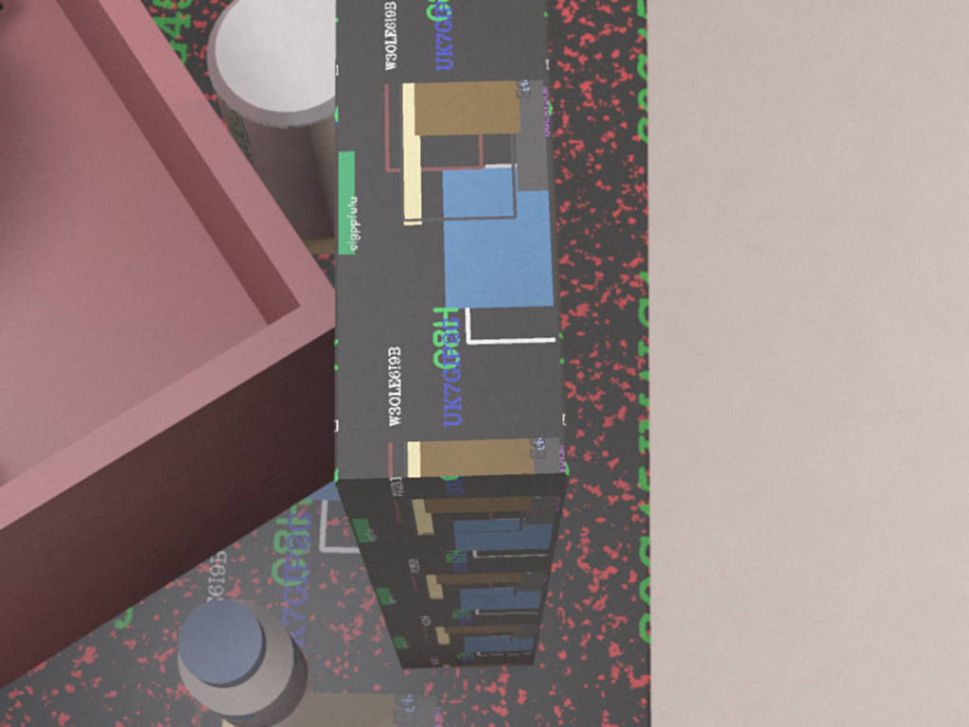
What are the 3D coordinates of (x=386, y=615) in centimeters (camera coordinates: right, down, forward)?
(-3.4, 8.7, 55.6)

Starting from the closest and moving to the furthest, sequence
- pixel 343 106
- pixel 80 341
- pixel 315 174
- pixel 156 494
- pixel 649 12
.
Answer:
pixel 343 106
pixel 156 494
pixel 315 174
pixel 80 341
pixel 649 12

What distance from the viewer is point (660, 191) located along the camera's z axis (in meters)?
1.574

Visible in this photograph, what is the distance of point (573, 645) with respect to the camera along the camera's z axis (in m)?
0.684

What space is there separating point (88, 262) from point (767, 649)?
0.871 metres

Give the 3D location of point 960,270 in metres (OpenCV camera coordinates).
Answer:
(0.457, -0.090, 1.546)

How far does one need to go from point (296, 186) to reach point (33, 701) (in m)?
0.244

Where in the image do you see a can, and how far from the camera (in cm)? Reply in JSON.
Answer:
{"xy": [282, 101], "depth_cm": 63.1}

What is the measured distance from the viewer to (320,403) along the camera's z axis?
1.999ft

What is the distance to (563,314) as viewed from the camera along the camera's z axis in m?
0.732

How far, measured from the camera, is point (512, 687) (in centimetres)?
67.9

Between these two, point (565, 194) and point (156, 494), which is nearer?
point (156, 494)

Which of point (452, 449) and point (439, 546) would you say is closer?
point (452, 449)

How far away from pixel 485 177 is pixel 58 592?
297 mm

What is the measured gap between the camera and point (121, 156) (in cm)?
75.5

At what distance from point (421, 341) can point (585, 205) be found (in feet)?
1.207

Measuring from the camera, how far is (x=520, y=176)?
0.407 meters

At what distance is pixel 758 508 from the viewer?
1472 mm
